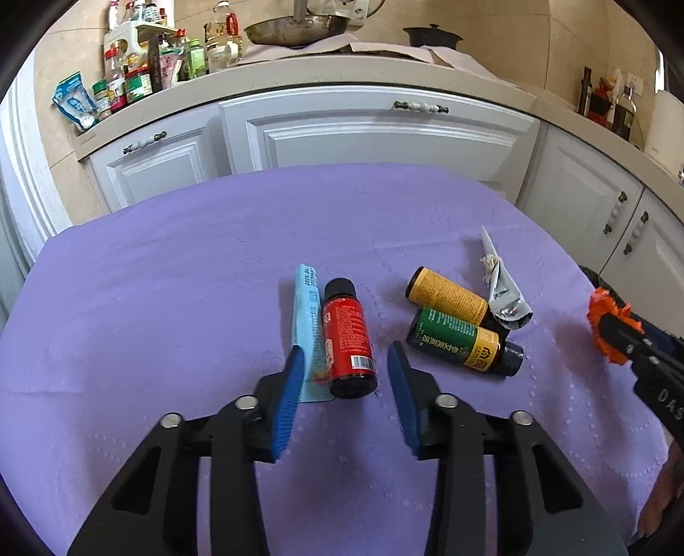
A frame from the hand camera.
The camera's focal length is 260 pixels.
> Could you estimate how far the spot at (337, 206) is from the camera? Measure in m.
Maybe 0.248 meters.
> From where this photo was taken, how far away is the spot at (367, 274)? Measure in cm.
18.5 centimeters from the camera.
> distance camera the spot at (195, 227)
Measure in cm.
The depth is 23.0 centimeters.
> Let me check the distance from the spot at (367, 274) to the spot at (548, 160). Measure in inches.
I get 28.1 inches.
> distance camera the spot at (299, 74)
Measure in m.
Around 0.369 meters.
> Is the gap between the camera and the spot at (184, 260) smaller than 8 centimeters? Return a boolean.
False
